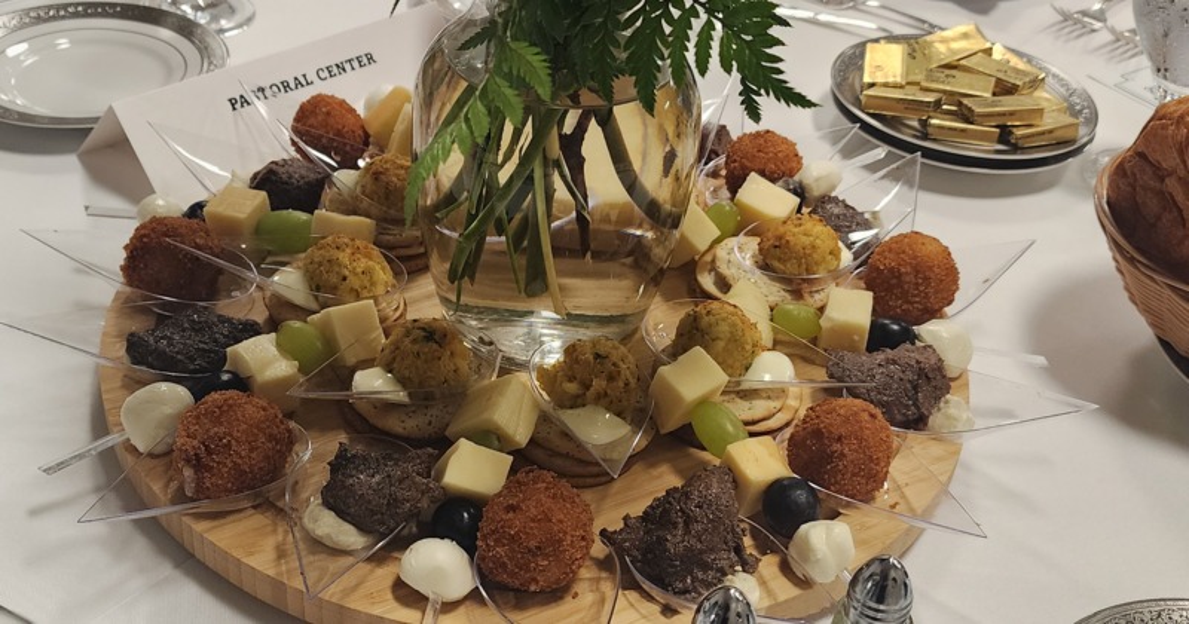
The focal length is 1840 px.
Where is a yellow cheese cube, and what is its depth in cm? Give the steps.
Pixel: (498, 412)
Endpoints: (446, 428), (535, 401)
Size in pixels = √((535 - 446)² + (428 - 401)²) = 93 px
True size ≈ 4.0 cm
Distance from the camera = focal length · true size / size in pixels = 1840 · 4.0 / 93 = 79.1 cm
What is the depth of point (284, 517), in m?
0.764
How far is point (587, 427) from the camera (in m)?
0.785
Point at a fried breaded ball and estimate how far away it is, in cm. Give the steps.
Pixel: (535, 532)
Endpoints: (507, 586), (562, 480)
Size in pixels = √((562 - 507)² + (586 - 480)²) = 119 px
True size ≈ 4.7 cm
Distance from the camera = focal length · true size / size in pixels = 1840 · 4.7 / 119 = 72.7 cm
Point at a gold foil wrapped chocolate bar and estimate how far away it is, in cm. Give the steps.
Pixel: (1003, 75)
Endpoints: (959, 61), (1039, 86)
Size in pixels = √((1039 - 959)² + (86 - 61)²) = 84 px
True size ≈ 4.9 cm
Distance from the camera = focal length · true size / size in pixels = 1840 · 4.9 / 84 = 107.3 cm
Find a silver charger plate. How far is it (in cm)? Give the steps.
Pixel: (963, 152)
Endpoints: (836, 98), (1091, 140)
Size in pixels = √((1091 - 836)² + (140 - 98)²) = 258 px
True size ≈ 14.7 cm
Distance from the camera = focal length · true size / size in pixels = 1840 · 14.7 / 258 = 104.8 cm
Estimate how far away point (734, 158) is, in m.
0.986
